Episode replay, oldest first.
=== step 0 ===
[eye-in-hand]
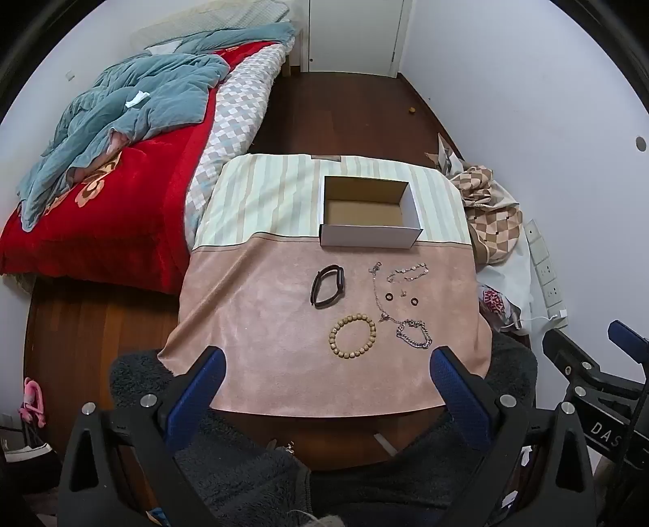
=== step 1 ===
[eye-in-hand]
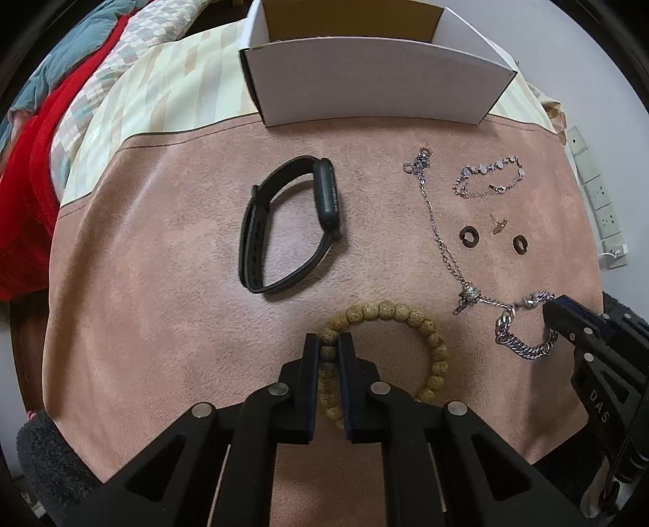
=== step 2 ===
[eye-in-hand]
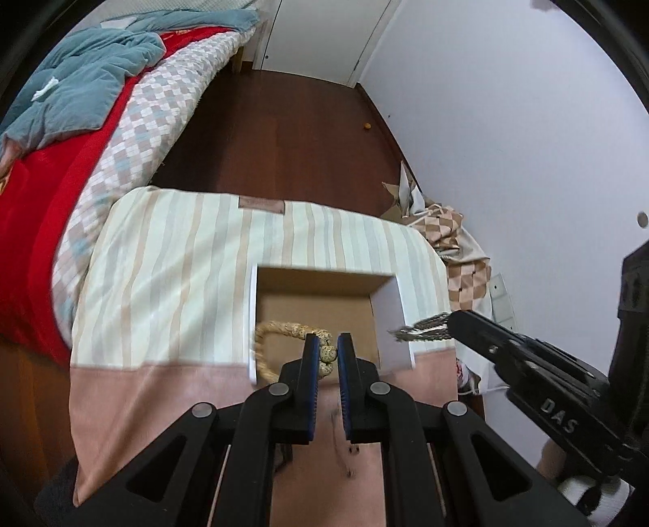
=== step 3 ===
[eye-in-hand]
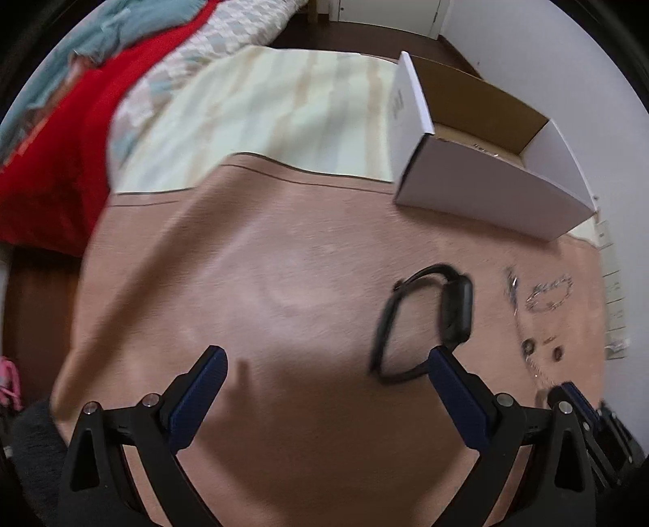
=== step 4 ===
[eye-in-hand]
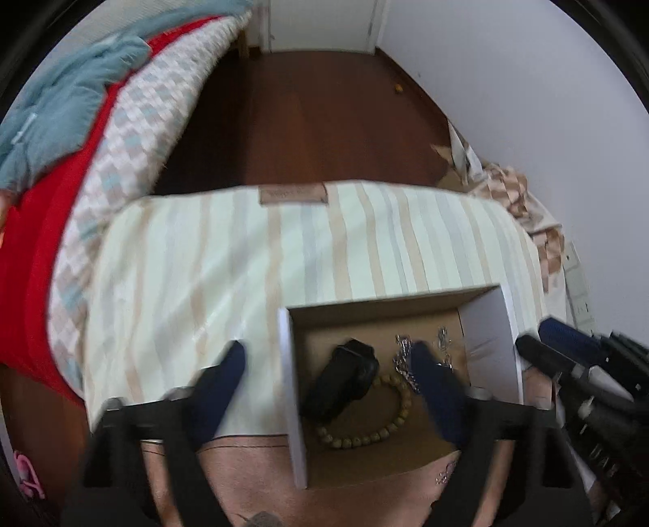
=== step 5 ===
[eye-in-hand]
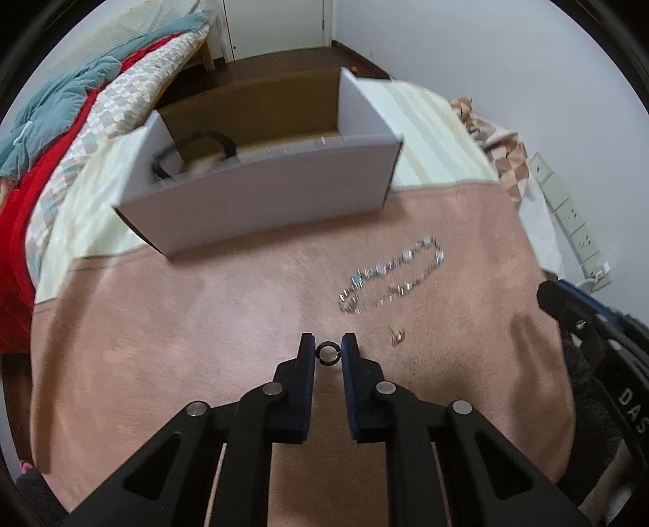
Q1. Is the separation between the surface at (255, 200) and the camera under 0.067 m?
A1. nope

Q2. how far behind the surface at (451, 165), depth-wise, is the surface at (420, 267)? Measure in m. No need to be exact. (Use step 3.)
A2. roughly 0.04 m

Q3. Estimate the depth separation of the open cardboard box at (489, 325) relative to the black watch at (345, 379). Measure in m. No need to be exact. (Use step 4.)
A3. roughly 0.03 m

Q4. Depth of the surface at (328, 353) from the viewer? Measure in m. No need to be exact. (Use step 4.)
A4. roughly 0.21 m

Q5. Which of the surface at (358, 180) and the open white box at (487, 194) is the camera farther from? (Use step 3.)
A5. the surface at (358, 180)

